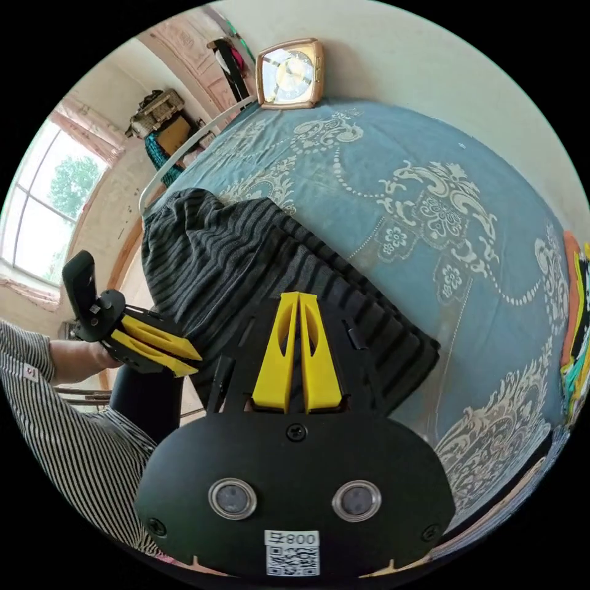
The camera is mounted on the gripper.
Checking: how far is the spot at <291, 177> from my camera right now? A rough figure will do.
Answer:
approx. 36 centimeters
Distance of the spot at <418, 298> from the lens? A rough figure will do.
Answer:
approx. 22 centimeters
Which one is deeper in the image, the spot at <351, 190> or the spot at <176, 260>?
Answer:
the spot at <176, 260>
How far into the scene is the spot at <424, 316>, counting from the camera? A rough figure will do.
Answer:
approx. 21 centimeters
